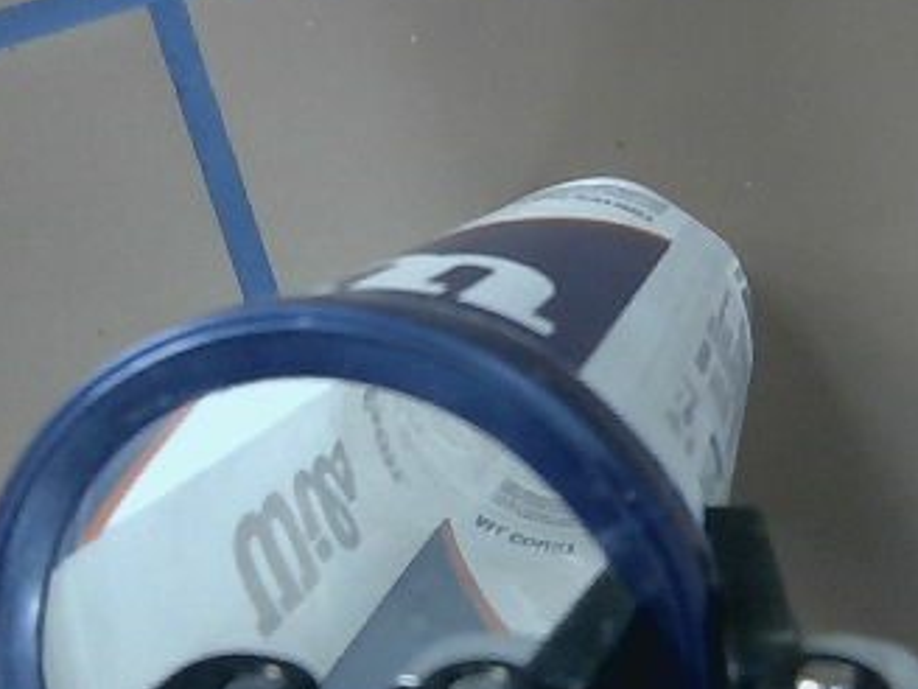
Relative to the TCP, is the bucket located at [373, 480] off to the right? no
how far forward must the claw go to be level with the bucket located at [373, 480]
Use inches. 1.4
